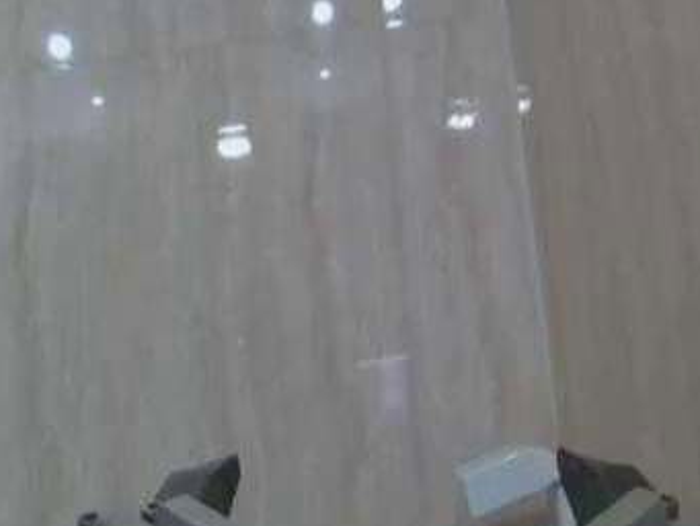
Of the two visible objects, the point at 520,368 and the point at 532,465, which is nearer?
the point at 532,465

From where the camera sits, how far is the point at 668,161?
52.7 centimetres

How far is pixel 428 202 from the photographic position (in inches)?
37.54

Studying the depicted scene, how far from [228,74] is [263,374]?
336 mm

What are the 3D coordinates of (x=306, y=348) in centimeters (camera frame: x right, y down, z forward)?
(-5.9, 8.9, 92.3)

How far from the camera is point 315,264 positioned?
3.093ft

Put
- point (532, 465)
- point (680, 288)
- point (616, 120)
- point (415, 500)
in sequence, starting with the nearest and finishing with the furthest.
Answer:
point (680, 288), point (616, 120), point (532, 465), point (415, 500)

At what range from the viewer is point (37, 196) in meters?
0.961

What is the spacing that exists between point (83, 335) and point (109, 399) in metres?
0.077

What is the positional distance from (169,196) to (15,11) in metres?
0.321

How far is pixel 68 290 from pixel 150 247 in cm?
12.0

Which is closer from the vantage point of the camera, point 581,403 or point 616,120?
point 616,120

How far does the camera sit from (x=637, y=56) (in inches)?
22.36

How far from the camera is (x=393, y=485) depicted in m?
0.890

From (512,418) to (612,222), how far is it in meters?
0.313

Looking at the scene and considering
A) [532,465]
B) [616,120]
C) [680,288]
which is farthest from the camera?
[532,465]

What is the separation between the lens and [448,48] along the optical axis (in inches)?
39.01

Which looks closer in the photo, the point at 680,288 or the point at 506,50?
the point at 680,288

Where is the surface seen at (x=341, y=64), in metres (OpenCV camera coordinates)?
(-0.012, -0.220, 0.990)

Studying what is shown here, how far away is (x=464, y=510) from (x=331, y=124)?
1.474 ft

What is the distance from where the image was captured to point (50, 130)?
97.6 cm

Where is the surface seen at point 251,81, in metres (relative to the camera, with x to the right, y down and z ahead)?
(-0.145, -0.201, 0.987)

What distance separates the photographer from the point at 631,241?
0.610 meters
